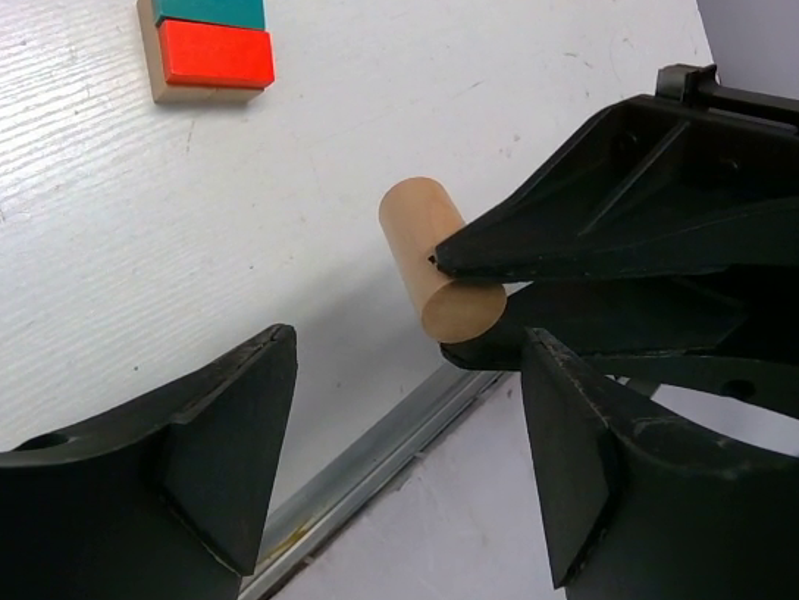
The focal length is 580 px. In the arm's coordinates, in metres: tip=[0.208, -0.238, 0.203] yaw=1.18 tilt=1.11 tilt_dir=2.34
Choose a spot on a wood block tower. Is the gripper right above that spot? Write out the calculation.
Wood block tower: at (206, 33)
Where the gripper would land: (191, 328)
Gap right in the image ≈ -0.011 m (as if seen from straight overhead; perspective puts the point's pixel right of the landing spot)
Gap up in the image ≈ 0.138 m
Image right, in the arm's axes = (cos(yaw), sin(yaw)) = (cos(1.18), sin(1.18)) = (0.381, 0.925)
Image up, in the arm's axes = (-sin(yaw), cos(yaw)) = (-0.925, 0.381)
Move = gap right × image right + gap up × image up = -0.011 × (0.381, 0.925) + 0.138 × (-0.925, 0.381) = (-0.132, 0.042) m
Target = tip + move = (0.208, -0.238) + (-0.132, 0.042) = (0.076, -0.196) m
Length of the move = √((-0.132)² + 0.042²) = 0.139 m
Lined up (within 0.02 m)? 0.139 ≥ 0.02, so no
